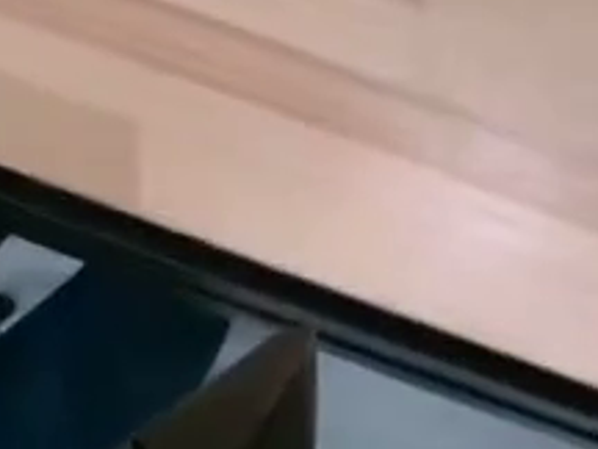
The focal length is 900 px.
Input: What's the range from the camera to pixel (485, 345)?
Output: 28.2 centimetres
Input: Of pixel (178, 306) and pixel (220, 78), which lies nearer to the camera?
Output: Pixel (220, 78)
Input: camera distance: pixel (87, 37) less than pixel (286, 314)? Reply YES or NO.
Output: YES
